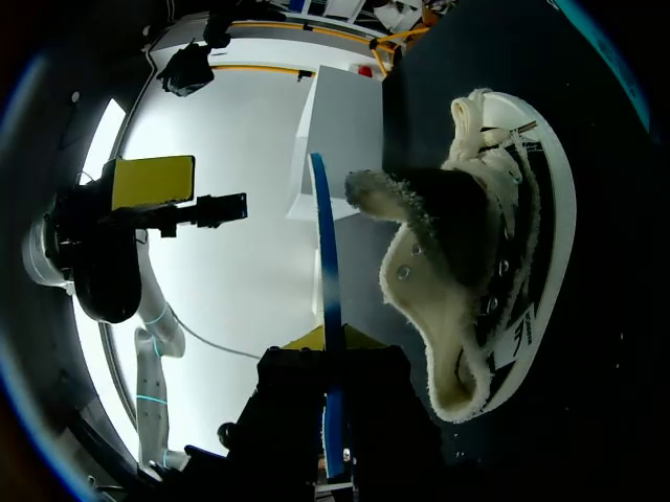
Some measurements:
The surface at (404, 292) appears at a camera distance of 0.146 m.
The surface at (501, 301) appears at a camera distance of 0.078 m.
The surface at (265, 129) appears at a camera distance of 1.431 m.
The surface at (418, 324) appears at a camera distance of 0.146 m.
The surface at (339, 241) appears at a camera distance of 0.594 m.
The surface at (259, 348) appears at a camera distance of 1.485 m.
